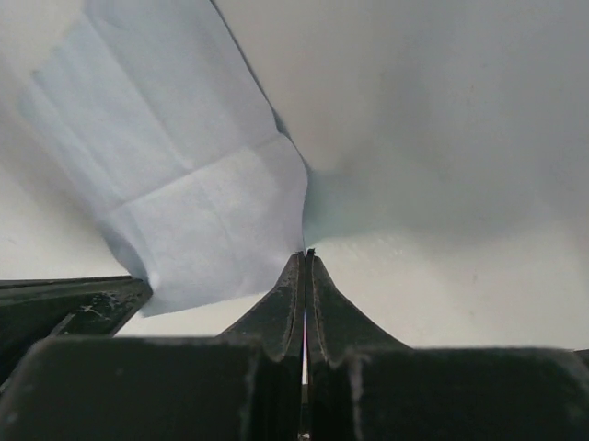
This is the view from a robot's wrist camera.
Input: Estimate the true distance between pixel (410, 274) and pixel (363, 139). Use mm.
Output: It's about 55 millimeters.
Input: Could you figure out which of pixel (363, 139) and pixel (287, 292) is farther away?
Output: Pixel (363, 139).
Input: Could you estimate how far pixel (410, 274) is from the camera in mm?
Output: Pixel (410, 274) sits about 148 millimeters away.
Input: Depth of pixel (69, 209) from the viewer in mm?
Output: It's roughly 237 millimeters from the lens.
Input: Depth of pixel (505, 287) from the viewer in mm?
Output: Pixel (505, 287) sits about 133 millimeters away.
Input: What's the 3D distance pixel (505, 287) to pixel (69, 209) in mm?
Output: 232 millimeters or so.
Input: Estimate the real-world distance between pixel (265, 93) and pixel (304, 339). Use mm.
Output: Close to 90 millimeters.
